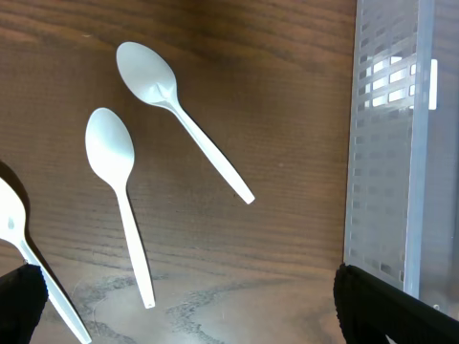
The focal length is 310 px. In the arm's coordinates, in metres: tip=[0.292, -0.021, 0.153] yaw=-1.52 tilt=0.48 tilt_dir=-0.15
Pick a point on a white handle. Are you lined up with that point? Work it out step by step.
White handle: pixel (131, 233)
Going straight down, the gripper lands at: (164, 215)
Offset right in the picture ≈ -0.027 m
Offset up in the picture ≈ -0.015 m
Picture right, in the arm's axes = (cos(yaw), sin(yaw)) = (cos(-1.52), sin(-1.52)) = (0.051, -0.999)
Picture up, in the arm's axes = (-sin(yaw), cos(yaw)) = (0.999, 0.051)
Move = offset right × picture right + offset up × picture up = -0.027 × (0.051, -0.999) + (-0.015) × (0.999, 0.051) = (-0.016, 0.026) m
Goal = tip + move = (0.292, -0.021) + (-0.016, 0.026) = (0.276, 0.005) m
Length of the move = √((-0.016)² + 0.026²) = 0.031 m
Lined up (within 0.02 m)? 0.031 ≥ 0.02, so no
